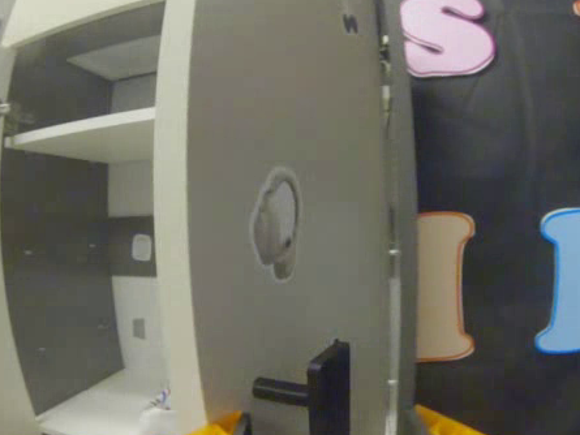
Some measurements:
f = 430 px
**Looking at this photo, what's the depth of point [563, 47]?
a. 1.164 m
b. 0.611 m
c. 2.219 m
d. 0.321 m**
b

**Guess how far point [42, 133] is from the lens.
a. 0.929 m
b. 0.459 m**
b

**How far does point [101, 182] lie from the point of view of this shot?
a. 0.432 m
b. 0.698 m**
b

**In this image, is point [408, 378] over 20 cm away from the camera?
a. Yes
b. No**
a

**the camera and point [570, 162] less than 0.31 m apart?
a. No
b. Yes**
a

